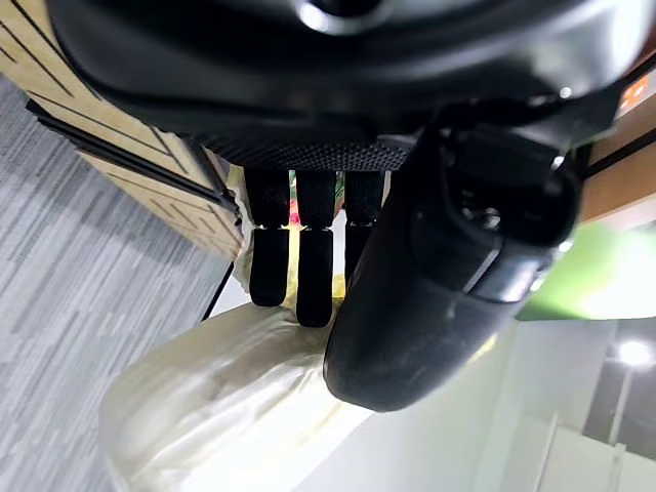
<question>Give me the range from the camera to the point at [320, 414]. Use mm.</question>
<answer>around 119mm</answer>
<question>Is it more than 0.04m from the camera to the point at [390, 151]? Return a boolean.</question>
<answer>true</answer>
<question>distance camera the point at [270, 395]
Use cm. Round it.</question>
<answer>around 11cm</answer>
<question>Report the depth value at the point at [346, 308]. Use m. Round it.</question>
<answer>around 0.08m</answer>
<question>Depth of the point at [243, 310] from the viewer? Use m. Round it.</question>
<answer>around 0.13m</answer>
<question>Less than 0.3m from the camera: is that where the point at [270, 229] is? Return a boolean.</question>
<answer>true</answer>
